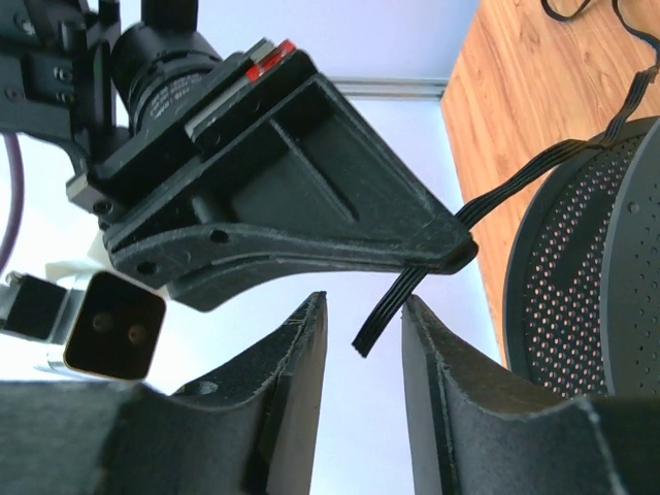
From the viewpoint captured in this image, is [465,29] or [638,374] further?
[465,29]

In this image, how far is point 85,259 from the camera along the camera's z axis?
0.189 meters

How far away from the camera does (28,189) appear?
74.2 cm

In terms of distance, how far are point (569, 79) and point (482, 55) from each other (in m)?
0.231

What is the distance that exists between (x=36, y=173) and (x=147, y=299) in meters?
0.681

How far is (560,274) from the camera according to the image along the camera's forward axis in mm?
179

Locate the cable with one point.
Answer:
(532,170)

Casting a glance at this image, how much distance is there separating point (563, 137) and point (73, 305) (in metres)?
0.455

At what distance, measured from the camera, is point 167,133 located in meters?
0.162

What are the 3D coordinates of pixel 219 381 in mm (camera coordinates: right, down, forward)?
(-19, 23, 80)

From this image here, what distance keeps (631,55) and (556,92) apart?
10.8cm

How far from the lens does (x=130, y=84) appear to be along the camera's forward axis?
20.9 centimetres

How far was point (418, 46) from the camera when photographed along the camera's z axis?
78.4 centimetres

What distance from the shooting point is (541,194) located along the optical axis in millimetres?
182

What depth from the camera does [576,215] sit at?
7.15 inches

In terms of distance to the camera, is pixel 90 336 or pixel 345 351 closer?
pixel 90 336

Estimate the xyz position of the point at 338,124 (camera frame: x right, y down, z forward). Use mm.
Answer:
(3, -43, 158)

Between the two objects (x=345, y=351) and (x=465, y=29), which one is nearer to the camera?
(x=345, y=351)
